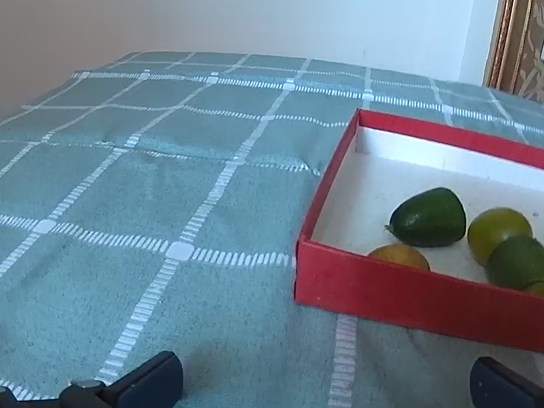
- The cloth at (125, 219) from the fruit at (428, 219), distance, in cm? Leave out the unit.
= 16.8
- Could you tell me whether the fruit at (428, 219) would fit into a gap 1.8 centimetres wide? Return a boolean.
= False
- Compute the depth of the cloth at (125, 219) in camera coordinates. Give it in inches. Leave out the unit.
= 9.1
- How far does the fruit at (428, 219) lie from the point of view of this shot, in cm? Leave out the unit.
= 22.2
